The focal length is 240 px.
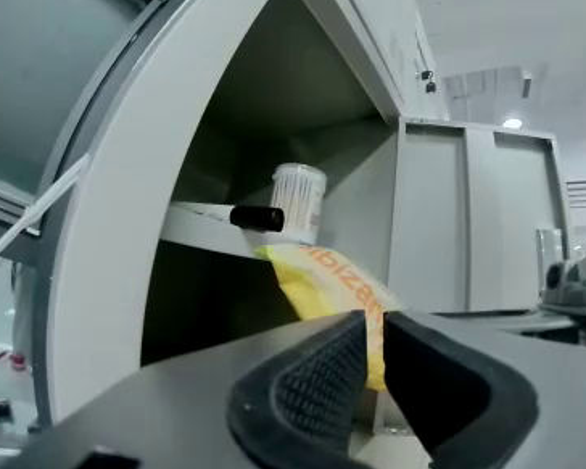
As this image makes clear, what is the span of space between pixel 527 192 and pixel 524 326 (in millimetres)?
270

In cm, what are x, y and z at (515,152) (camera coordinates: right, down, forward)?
(31.3, -11.4, 23.6)

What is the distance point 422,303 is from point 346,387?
209mm

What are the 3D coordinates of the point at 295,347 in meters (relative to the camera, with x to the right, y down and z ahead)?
(-0.001, 0.039, 0.084)

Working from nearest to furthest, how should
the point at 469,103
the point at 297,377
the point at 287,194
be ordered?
the point at 297,377 → the point at 287,194 → the point at 469,103

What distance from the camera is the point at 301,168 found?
0.24 m

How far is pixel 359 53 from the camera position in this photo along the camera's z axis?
213mm

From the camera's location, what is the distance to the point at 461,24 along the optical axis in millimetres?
1037

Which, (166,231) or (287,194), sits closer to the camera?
(166,231)

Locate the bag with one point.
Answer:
(332,276)

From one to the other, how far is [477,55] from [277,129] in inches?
74.71

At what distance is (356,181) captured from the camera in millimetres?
349

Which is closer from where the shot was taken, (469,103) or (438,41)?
(438,41)

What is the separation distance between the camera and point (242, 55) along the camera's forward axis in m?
0.29

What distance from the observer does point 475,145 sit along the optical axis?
25.2 cm

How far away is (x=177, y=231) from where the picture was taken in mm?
154

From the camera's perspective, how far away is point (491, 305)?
217 millimetres

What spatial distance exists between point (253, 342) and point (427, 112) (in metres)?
0.52
